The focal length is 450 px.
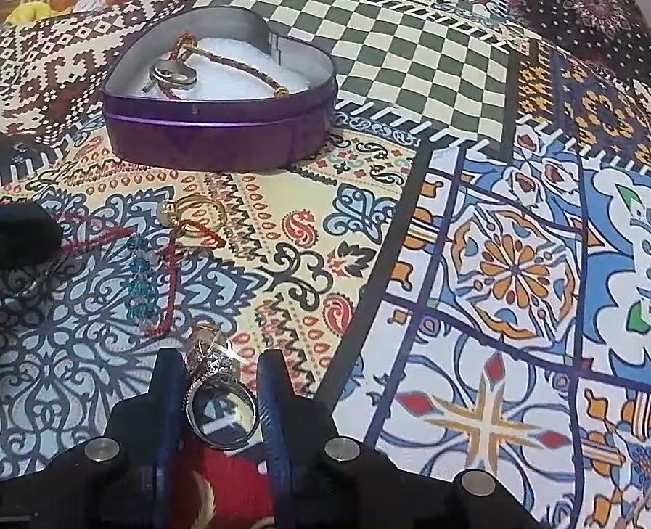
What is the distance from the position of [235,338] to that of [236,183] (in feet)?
0.233

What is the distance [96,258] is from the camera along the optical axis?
0.470ft

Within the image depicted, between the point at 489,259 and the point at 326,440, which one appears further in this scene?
the point at 489,259

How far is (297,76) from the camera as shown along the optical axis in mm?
189

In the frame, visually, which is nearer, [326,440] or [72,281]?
[326,440]

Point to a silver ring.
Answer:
[220, 410]

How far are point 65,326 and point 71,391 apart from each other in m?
0.025

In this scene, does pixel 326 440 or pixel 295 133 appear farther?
pixel 295 133

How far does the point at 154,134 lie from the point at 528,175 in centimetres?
16.9

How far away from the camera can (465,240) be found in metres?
0.171

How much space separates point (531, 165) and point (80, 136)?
22.4cm

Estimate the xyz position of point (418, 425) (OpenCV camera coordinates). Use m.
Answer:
(0.029, 0.047, 0.126)

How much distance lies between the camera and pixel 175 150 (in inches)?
6.66

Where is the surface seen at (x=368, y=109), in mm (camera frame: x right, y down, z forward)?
(24, -75, 212)

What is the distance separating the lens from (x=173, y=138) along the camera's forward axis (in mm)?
164

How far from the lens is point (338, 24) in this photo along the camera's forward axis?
24.7 centimetres

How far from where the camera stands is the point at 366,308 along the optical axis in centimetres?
15.2

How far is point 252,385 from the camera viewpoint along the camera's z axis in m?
0.123
